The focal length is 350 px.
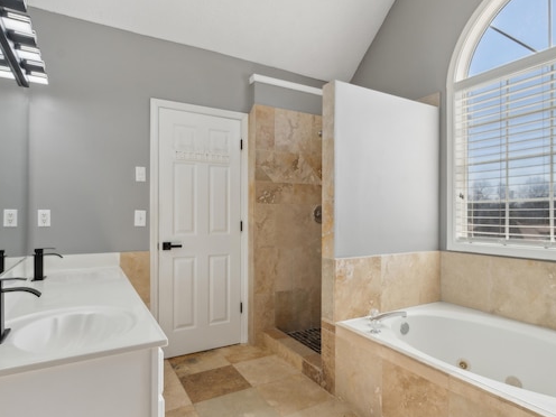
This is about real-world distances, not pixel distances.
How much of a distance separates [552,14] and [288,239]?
96.1 inches

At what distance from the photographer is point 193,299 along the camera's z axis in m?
2.99

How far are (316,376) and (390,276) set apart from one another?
84 cm

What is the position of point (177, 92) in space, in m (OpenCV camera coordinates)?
(-0.79, -0.92, 2.92)

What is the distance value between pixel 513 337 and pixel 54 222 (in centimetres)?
299

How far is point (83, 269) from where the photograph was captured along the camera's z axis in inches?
93.2

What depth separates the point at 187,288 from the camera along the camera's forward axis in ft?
9.73

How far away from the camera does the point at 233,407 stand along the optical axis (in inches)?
83.0

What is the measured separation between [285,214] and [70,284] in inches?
69.6

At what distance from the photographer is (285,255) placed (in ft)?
10.7

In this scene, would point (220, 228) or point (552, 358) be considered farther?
point (220, 228)

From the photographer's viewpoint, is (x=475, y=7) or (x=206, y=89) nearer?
(x=475, y=7)

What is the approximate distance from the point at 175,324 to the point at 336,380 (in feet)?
4.65

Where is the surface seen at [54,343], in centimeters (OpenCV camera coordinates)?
(-83, 51, 137)

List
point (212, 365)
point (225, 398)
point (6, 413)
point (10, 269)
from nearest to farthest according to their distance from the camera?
point (6, 413), point (10, 269), point (225, 398), point (212, 365)

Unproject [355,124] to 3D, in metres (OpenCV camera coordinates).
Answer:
(0.50, -0.53, 2.24)

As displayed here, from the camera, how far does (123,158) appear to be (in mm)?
2725

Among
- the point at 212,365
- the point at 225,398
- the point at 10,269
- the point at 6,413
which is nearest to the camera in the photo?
the point at 6,413

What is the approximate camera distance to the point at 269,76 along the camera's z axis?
3.26m

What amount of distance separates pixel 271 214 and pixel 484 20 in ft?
7.07

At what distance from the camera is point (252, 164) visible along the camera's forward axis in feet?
10.2

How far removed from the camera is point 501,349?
6.58 ft

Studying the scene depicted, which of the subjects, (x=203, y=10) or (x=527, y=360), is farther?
(x=203, y=10)
